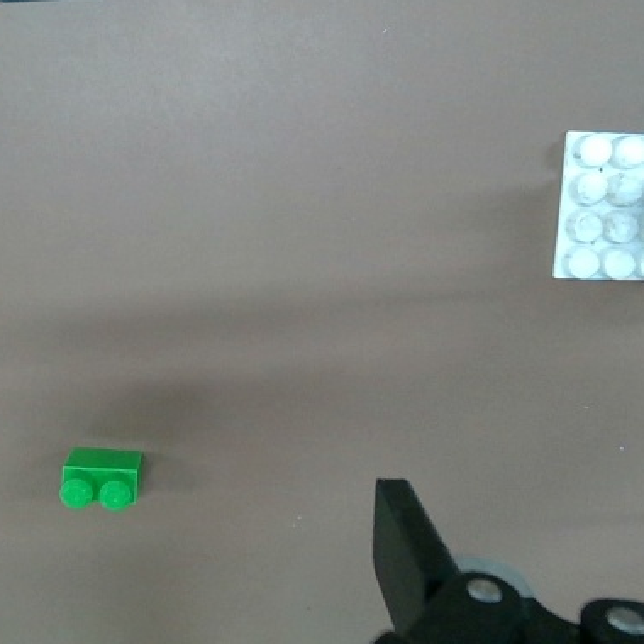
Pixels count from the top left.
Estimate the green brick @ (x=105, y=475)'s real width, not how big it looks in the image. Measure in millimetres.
I'd say 62 millimetres.
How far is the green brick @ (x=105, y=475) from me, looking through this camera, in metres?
0.543 metres from the camera.
